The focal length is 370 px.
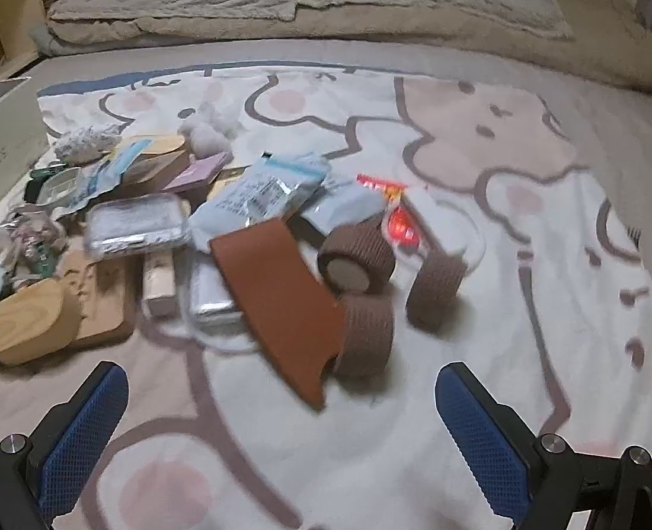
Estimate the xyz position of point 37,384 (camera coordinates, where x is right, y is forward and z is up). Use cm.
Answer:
(-18.3, 17.3, -7.9)

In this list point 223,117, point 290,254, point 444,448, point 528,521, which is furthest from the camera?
point 223,117

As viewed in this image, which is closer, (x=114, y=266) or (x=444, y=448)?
(x=444, y=448)

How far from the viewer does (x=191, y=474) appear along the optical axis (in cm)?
15.2

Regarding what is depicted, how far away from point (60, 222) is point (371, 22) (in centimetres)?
71.2

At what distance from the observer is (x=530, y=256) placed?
250mm

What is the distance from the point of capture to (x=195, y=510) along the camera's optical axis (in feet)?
0.46

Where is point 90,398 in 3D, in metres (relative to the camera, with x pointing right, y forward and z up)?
(-0.060, 0.076, -0.035)

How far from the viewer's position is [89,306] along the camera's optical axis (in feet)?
0.65

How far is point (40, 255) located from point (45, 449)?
0.22 meters

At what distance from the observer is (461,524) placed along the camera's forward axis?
0.447 feet

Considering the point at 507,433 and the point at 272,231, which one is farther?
the point at 272,231

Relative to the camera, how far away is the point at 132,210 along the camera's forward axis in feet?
0.75

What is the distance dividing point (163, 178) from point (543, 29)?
88.1 cm

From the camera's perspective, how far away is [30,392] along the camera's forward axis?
16.7 centimetres

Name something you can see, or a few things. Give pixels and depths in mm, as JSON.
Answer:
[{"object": "lid", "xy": [32, 327], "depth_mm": 169}]

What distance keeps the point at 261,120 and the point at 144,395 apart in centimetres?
31.0

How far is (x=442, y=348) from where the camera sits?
0.671 feet
